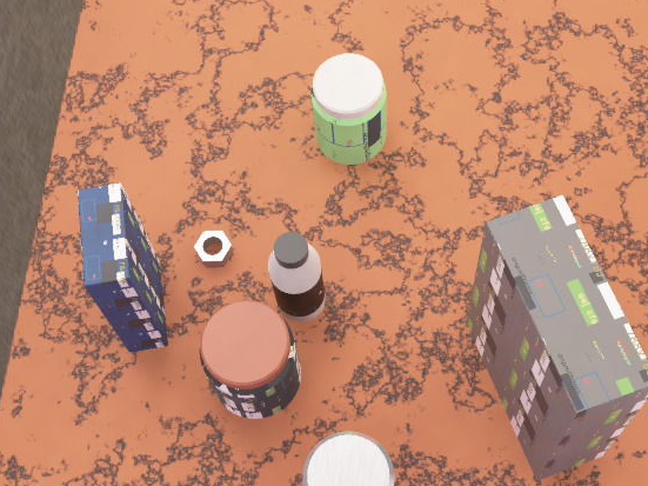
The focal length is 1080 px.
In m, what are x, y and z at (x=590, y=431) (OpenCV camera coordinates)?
(0.206, 0.145, 0.836)

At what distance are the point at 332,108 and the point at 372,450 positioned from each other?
32.7 centimetres

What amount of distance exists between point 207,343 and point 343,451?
0.152 meters

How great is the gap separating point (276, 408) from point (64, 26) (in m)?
0.998

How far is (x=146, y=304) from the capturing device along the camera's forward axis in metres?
0.940

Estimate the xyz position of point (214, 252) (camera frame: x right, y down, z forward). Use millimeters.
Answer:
(-109, 9, 1071)

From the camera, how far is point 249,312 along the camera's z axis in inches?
36.70

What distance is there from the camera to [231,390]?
923 mm

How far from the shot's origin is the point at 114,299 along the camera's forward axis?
2.986ft

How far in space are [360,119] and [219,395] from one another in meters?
0.291

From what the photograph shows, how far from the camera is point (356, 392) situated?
39.53 inches

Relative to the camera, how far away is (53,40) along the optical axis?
5.596 ft

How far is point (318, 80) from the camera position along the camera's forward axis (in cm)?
102.4

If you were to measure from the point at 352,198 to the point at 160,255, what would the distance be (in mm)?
201

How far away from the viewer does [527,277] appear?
800 mm

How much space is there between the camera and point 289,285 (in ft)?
3.131

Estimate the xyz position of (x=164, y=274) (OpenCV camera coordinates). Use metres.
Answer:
(-0.159, 0.031, 1.064)
